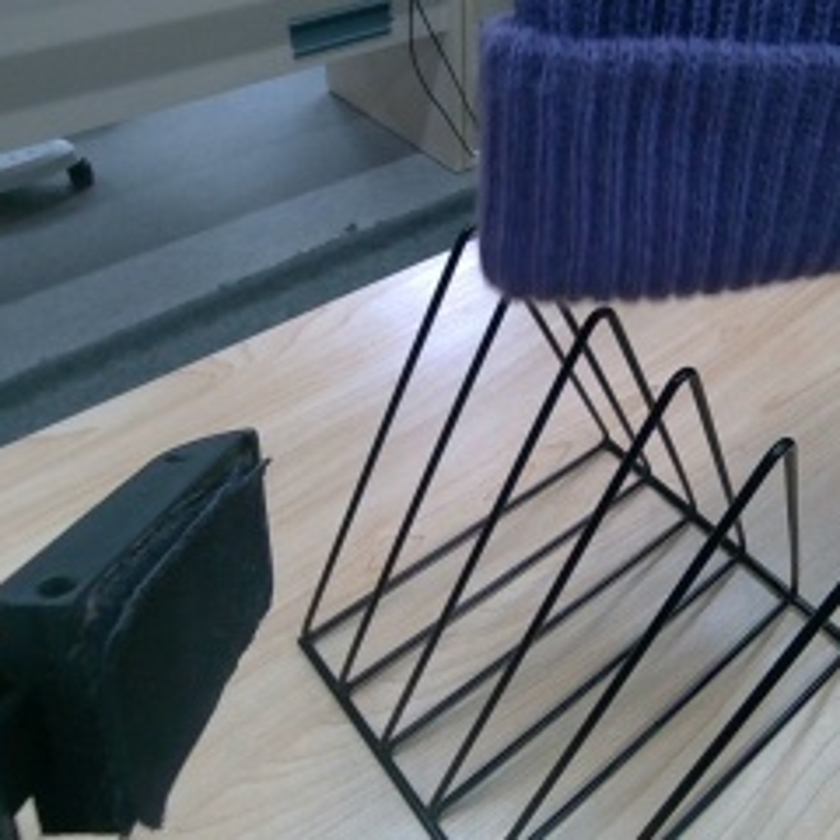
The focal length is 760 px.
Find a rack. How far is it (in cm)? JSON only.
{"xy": [565, 649], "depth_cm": 33.8}
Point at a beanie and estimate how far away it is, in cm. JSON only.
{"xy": [701, 155], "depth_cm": 15.8}
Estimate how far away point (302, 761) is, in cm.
30.2
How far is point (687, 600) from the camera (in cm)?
35.1
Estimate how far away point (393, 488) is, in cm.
39.7
